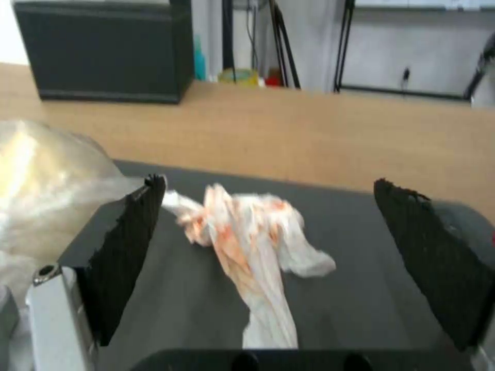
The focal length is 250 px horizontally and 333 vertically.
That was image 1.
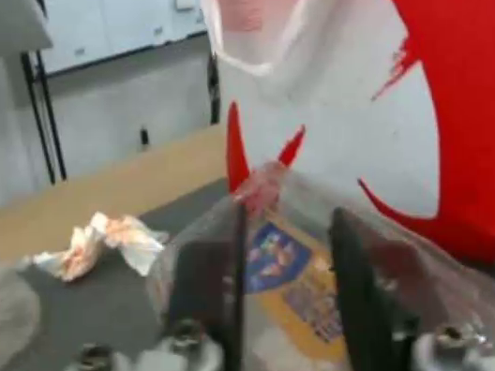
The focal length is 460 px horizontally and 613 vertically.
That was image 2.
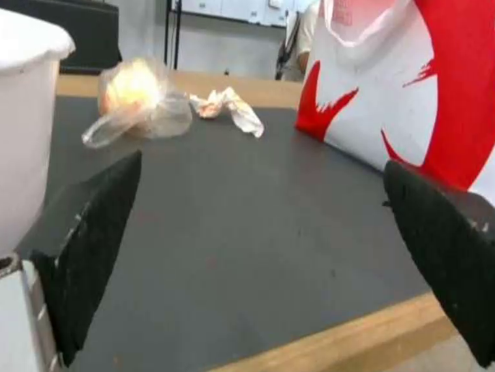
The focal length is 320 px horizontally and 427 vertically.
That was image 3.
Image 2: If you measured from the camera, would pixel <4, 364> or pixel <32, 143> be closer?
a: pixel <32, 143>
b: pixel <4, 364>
b
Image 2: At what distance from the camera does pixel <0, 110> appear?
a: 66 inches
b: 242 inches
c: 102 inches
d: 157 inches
c
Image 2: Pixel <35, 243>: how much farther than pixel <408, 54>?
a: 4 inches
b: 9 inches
b
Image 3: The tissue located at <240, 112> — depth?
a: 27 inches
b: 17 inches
b
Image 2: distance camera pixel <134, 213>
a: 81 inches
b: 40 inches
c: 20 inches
c
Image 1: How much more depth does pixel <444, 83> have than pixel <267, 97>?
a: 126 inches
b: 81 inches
b
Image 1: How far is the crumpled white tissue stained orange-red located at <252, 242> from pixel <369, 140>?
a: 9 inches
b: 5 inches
a
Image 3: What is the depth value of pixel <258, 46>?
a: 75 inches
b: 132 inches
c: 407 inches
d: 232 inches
b
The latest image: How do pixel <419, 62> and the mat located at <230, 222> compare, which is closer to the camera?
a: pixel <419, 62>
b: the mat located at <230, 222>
b
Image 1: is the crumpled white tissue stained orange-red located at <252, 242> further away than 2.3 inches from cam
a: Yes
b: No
a
